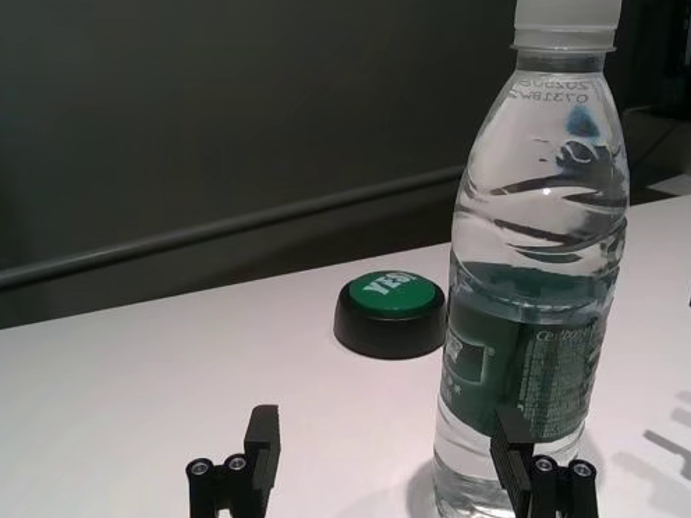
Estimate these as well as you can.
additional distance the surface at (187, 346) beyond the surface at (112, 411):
0.068 meters
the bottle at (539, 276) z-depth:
0.180 meters
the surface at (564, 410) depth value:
0.203 meters
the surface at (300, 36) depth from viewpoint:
0.759 meters
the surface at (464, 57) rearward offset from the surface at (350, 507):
0.640 meters
